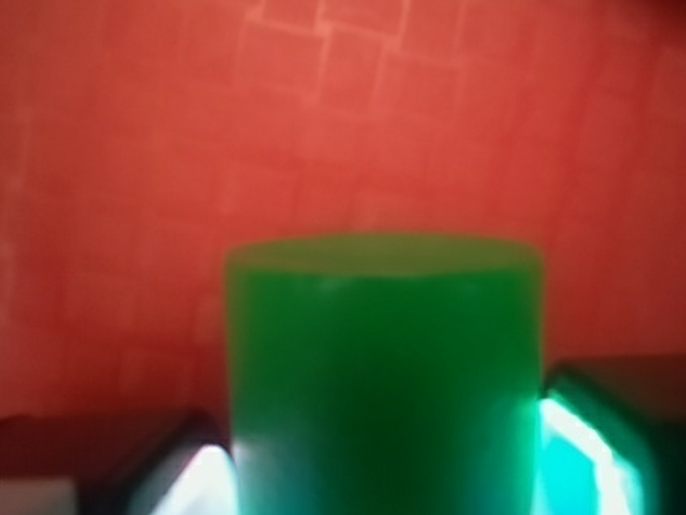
### What's the camera depth reading for the surface at (196, 212)? (Unit: inches) Leave out the unit.
2.6

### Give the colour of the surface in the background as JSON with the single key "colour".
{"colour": "red"}

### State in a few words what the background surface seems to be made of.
Woven material, perhaps plastic

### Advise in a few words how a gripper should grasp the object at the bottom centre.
Grip it gently from both sides.

